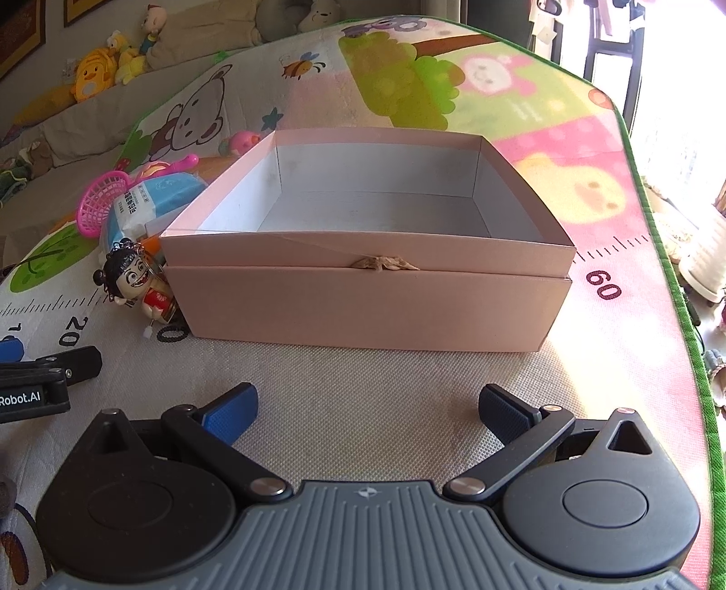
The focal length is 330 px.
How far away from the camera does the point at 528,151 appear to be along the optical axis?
1.072ft

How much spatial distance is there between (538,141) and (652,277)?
8.58 inches

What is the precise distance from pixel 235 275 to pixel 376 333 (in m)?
0.072

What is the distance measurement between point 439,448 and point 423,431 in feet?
0.035

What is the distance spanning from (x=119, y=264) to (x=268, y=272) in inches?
3.74

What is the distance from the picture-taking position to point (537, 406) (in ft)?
0.478

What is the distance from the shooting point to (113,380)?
0.500 ft

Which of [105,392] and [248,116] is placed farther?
[248,116]

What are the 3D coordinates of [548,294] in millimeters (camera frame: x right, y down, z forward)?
(84, -6, 141)

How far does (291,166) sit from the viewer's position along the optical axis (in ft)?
0.962

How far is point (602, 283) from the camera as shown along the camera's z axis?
20.5 centimetres

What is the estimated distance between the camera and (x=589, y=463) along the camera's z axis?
0.056m

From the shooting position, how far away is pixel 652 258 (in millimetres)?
205

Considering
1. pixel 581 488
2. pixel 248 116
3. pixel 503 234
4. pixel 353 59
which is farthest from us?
pixel 248 116

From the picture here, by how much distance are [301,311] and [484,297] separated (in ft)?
0.276

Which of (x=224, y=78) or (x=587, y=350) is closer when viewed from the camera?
(x=587, y=350)

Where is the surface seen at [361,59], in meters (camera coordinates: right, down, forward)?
(-0.010, -0.380, 0.420)

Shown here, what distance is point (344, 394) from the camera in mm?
154

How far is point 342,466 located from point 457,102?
0.437m

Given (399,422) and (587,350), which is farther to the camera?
(587,350)

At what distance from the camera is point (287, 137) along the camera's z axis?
27.5 cm

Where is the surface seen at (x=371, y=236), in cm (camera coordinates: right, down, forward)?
(0.2, -2.7, 13.1)

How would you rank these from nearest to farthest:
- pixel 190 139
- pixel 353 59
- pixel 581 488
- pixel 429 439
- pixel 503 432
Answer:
pixel 581 488
pixel 503 432
pixel 429 439
pixel 353 59
pixel 190 139
